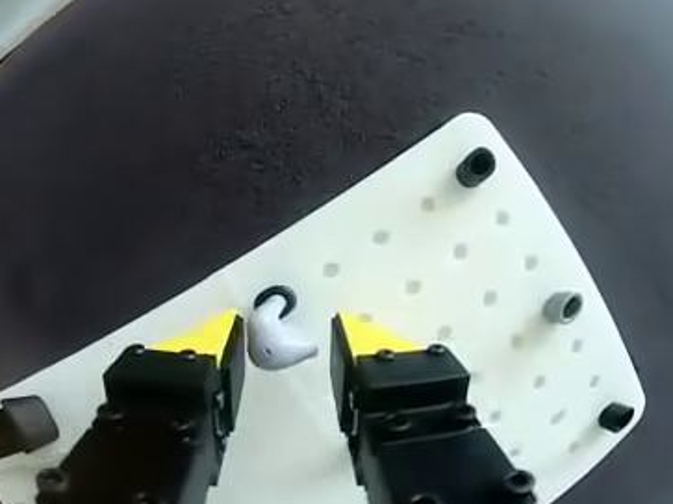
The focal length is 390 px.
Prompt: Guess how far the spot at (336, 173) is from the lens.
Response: 14.1cm

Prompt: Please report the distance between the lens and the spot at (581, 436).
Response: 12.4cm

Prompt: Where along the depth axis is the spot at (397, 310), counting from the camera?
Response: 13.0cm

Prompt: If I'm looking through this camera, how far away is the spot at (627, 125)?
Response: 14.1cm

